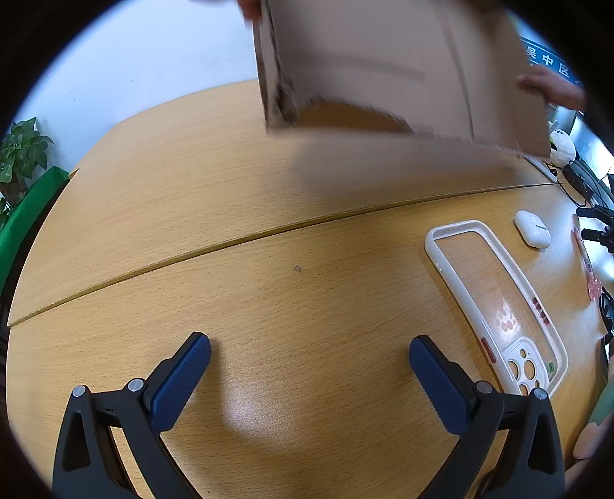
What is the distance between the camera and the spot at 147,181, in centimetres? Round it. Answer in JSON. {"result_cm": 22}
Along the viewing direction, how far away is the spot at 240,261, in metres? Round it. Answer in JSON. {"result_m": 0.16}
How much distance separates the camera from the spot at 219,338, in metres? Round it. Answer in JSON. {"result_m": 0.13}
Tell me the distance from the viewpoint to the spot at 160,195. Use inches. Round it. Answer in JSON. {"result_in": 8}
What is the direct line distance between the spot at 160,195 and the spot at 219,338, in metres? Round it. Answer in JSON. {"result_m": 0.17}
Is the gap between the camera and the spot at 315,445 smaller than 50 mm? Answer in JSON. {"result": false}
